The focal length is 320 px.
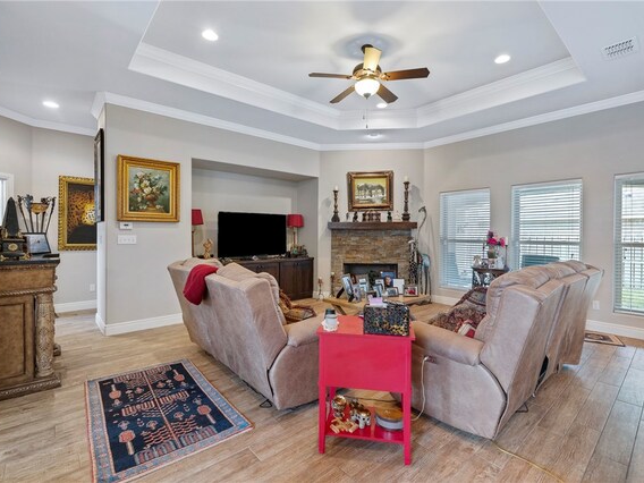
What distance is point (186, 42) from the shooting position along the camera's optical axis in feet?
11.2

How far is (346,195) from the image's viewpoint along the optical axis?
247 inches

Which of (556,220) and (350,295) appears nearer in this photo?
(350,295)

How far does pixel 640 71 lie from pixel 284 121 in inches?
170

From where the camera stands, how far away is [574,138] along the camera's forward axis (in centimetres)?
443

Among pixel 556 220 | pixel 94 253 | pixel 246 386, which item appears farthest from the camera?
pixel 94 253

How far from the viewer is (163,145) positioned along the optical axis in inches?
178

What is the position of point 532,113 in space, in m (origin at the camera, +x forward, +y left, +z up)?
(4.65, -3.08, 1.86)

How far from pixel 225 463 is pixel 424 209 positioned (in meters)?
5.22

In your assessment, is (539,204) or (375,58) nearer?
(375,58)

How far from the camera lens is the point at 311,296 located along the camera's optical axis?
640 cm

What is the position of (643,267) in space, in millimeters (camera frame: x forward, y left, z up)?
(3963, -4033, -319)

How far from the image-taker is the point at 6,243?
2.80 m

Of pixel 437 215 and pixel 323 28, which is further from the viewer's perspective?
pixel 437 215

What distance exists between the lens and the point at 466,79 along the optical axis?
4.22 m

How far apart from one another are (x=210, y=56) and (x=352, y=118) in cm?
246

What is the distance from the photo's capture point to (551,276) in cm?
225

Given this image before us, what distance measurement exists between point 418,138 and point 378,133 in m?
0.86

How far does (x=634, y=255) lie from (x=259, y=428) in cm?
489

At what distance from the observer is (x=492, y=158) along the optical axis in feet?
17.2

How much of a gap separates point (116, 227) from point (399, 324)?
13.0 ft

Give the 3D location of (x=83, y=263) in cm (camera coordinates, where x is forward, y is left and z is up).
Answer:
(543, 396, -37)

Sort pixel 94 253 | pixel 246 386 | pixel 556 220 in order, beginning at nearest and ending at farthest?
pixel 246 386 → pixel 556 220 → pixel 94 253
